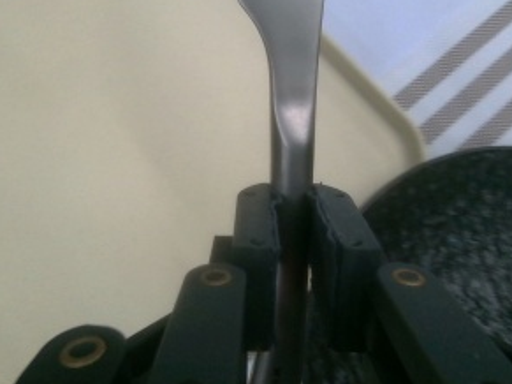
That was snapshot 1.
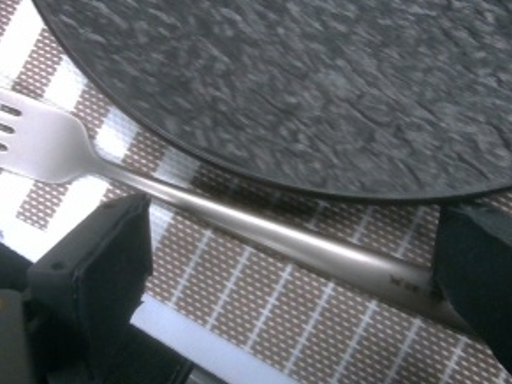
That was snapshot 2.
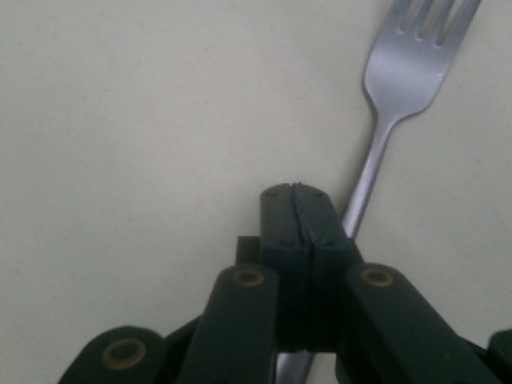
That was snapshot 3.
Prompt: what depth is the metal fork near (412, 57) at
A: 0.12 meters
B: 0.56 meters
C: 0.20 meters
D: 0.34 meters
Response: A

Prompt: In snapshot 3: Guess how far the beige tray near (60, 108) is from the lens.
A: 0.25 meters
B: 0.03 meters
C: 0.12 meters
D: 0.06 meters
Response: C

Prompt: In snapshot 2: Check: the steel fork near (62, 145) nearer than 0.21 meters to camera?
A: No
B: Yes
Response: B

